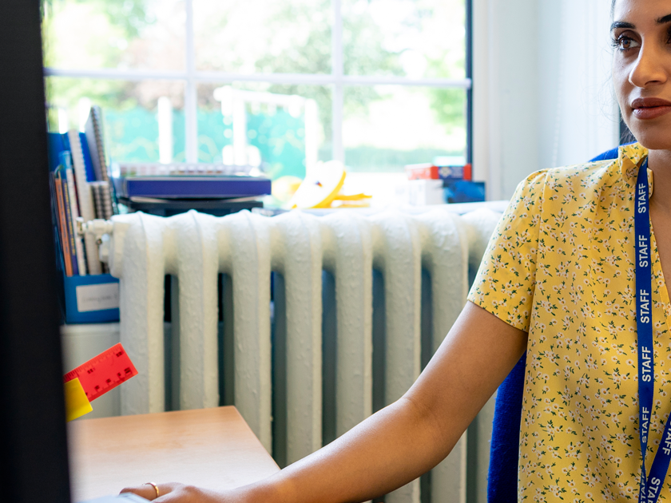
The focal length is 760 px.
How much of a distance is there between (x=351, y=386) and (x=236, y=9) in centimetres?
76

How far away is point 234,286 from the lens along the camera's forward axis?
1228mm

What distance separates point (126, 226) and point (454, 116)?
778 millimetres

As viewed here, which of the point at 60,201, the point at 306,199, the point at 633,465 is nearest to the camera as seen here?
the point at 633,465

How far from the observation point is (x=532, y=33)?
159 cm

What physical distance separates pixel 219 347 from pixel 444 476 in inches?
17.9

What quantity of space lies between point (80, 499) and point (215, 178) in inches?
38.8

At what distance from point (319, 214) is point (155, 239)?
30 cm

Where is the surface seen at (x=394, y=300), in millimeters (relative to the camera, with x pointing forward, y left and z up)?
(1295, -101, -83)

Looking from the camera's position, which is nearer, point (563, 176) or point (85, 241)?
point (563, 176)

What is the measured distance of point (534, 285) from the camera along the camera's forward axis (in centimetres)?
84

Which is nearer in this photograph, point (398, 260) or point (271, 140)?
point (398, 260)

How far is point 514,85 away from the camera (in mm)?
1608

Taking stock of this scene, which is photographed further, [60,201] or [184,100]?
[184,100]

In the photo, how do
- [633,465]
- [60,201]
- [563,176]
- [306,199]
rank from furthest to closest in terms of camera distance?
[306,199] → [60,201] → [563,176] → [633,465]

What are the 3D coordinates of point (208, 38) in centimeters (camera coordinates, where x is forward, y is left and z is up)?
(150, 25, 42)

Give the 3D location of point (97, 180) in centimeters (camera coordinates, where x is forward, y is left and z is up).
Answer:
(124, 37, 11)

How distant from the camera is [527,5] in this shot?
158 centimetres

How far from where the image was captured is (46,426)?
0.31 m

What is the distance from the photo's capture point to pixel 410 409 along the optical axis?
2.61 feet

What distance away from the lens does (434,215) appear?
1.31m

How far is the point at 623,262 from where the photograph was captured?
0.78m

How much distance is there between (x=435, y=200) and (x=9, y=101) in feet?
4.10
